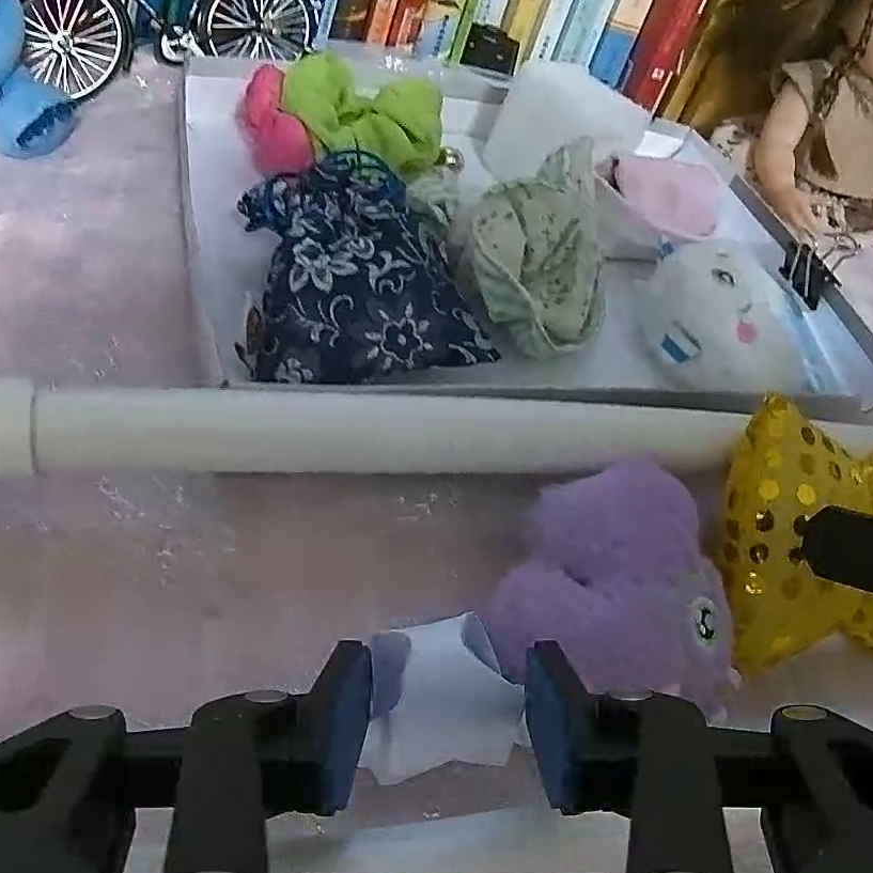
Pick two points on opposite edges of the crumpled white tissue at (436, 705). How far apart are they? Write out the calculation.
Actual size: about 2.7 cm
Edge pixels: (423, 625), (447, 764)
Apparent size = sqrt((447 - 423)^2 + (764 - 625)^2) = 141 px
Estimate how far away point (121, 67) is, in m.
0.342
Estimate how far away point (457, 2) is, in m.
0.445
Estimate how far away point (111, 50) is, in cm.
33.4
